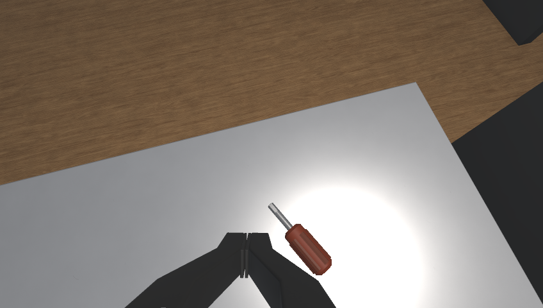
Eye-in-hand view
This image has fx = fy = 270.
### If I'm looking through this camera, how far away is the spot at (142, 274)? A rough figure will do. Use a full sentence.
The spot at (142, 274) is at a depth of 26cm.

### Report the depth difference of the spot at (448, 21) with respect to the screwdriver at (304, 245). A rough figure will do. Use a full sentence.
Along the viewing axis, the spot at (448, 21) lies beyond the screwdriver at (304, 245) by 114cm.

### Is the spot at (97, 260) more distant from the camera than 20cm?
Yes

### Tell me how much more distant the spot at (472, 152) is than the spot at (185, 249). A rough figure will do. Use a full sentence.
The spot at (472, 152) is more remote from the camera than the spot at (185, 249) by 42cm.

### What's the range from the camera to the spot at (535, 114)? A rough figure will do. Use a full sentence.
The spot at (535, 114) is at a depth of 52cm.

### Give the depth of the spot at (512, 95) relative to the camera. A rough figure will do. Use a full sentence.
The spot at (512, 95) sits 122cm from the camera.

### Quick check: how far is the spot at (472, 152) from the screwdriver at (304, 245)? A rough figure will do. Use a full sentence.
Between the spot at (472, 152) and the screwdriver at (304, 245), the distance is 66cm.

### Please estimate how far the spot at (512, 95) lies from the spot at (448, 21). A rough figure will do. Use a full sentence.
The distance from the spot at (512, 95) to the spot at (448, 21) is 49cm.

